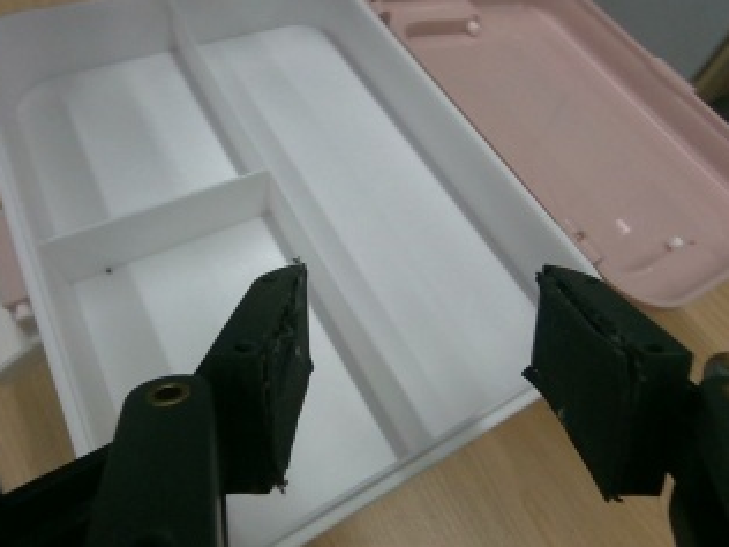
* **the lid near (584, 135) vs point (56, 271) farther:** lid near (584, 135)
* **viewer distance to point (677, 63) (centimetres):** 129.6
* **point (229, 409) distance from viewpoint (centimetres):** 7.2
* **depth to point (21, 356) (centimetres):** 17.3
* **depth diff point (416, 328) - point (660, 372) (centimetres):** 11.2
